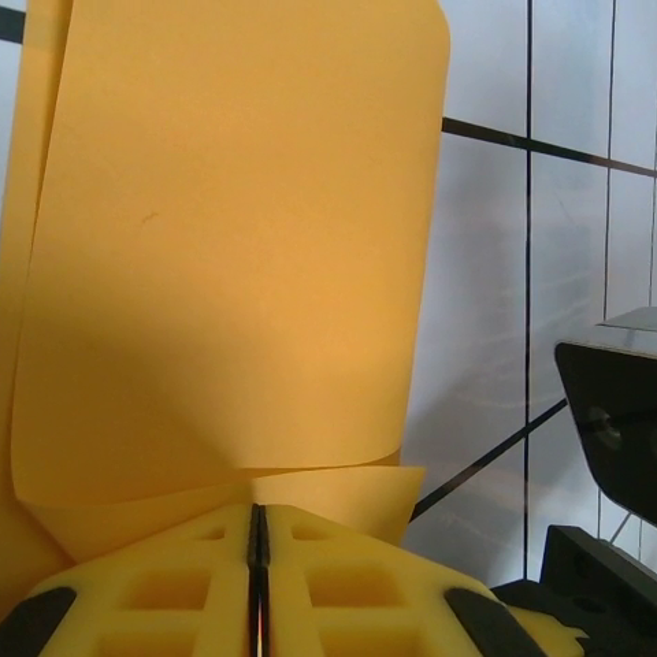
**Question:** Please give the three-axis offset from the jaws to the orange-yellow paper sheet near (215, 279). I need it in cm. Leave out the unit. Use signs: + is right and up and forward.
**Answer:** [-0.7, 4.0, 1.6]

